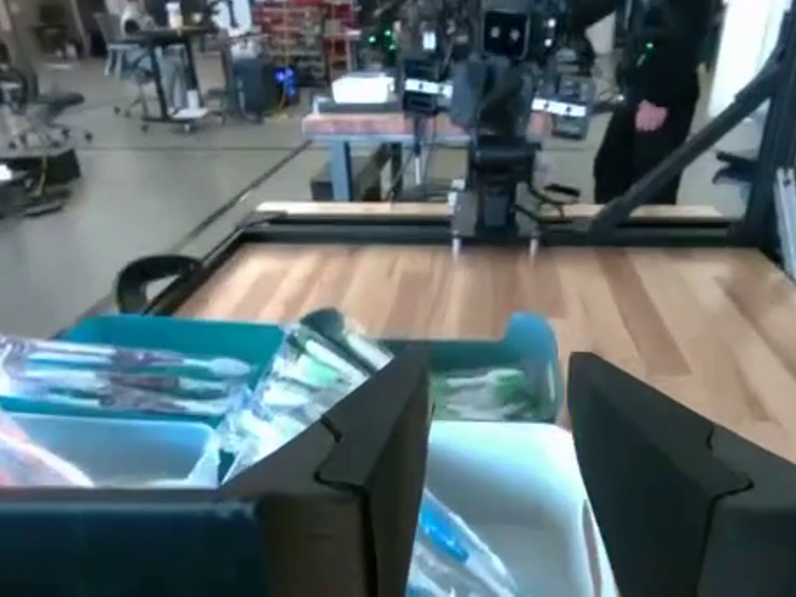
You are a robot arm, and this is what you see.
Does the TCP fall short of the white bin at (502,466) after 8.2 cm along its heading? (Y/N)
Y.
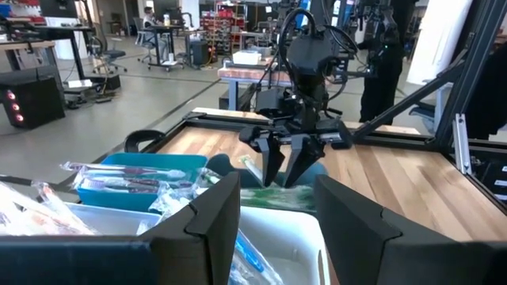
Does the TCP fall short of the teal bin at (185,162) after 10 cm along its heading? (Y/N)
Y.
